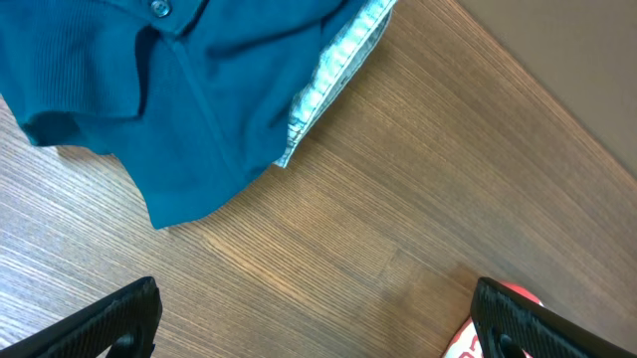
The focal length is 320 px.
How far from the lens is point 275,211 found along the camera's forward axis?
0.969ft

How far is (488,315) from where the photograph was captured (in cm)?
8.7

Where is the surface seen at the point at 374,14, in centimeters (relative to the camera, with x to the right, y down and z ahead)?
(4.2, -12.5, 24.2)

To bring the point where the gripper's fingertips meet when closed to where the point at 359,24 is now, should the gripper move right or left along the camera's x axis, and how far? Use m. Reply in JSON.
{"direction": "right", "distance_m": 0.032}

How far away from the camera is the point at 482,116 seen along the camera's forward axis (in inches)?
14.83

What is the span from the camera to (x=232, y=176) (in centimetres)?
21.8

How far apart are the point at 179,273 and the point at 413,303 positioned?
227 mm

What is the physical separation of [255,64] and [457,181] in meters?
0.260

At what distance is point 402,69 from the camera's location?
34.9cm

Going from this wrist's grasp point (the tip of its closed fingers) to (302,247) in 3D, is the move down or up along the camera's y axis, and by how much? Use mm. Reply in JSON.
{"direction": "down", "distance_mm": 29}

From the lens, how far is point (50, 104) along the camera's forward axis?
15.9 centimetres

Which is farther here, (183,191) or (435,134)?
(435,134)

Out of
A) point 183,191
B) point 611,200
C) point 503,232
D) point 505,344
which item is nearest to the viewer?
point 505,344

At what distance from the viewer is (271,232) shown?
11.52 inches

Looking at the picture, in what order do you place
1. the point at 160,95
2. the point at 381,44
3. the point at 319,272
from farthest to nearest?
the point at 381,44, the point at 319,272, the point at 160,95

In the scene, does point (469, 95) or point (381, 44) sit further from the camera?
point (469, 95)

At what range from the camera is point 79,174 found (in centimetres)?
25.1

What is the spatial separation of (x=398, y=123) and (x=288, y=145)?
5.74 inches

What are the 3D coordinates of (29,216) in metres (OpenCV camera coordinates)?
(-0.217, 0.027, 0.239)

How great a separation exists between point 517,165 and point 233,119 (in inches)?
13.64

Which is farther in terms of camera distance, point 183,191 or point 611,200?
point 611,200

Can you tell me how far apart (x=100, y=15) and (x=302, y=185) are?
0.630 feet

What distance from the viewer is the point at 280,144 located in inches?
8.89

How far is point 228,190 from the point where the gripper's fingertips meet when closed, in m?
0.146

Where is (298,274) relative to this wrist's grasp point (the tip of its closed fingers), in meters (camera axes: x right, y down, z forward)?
(-0.018, 0.054, 0.201)

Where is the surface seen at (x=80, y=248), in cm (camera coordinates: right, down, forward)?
(-18.5, 5.3, 24.7)

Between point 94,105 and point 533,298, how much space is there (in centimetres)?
46.3
